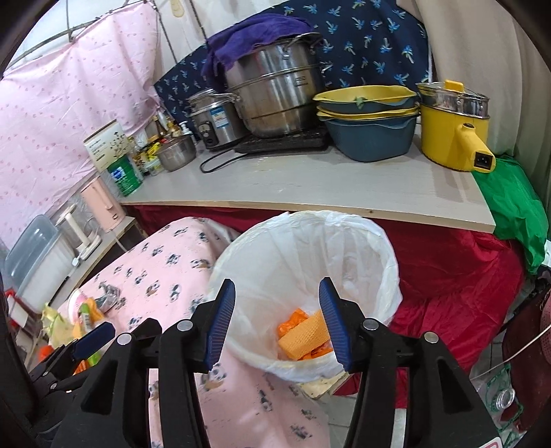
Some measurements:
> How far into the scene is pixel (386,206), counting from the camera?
about 29.0 cm
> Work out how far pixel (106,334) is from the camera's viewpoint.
about 15.0 cm
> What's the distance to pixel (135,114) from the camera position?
about 92.0 cm
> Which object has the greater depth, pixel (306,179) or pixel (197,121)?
pixel (197,121)
